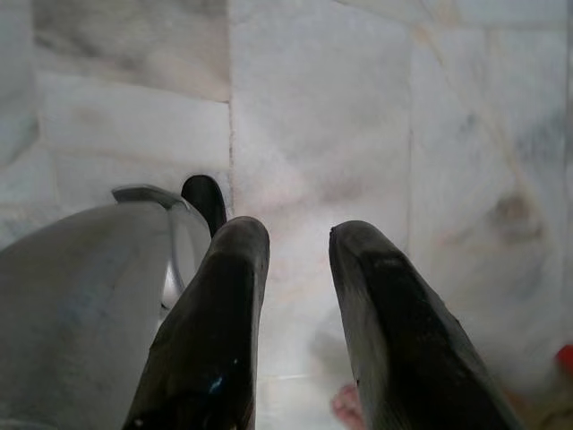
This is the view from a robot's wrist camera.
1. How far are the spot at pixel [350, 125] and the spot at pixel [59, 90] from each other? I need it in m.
0.493 m.
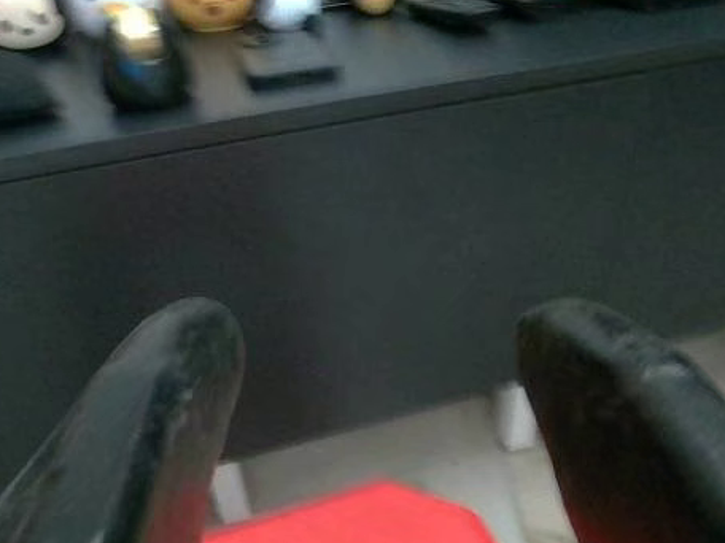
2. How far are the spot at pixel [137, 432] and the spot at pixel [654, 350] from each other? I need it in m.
0.058 m.
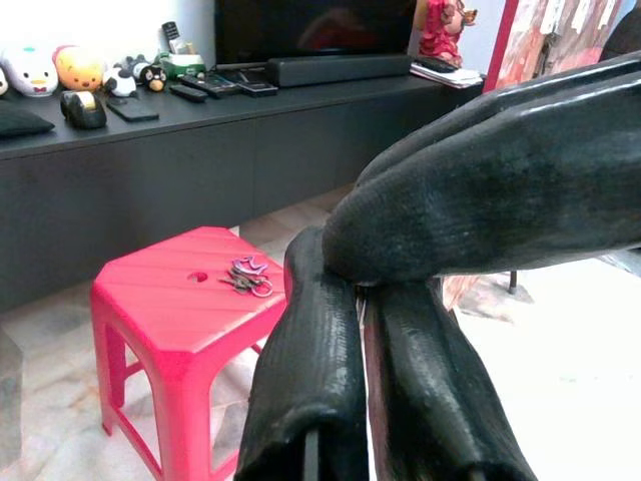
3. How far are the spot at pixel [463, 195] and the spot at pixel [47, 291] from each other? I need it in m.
1.051 m.
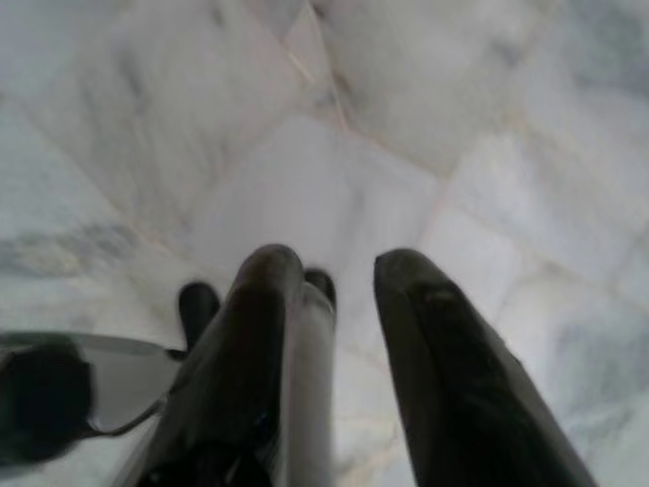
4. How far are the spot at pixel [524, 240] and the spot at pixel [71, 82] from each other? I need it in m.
0.757 m.
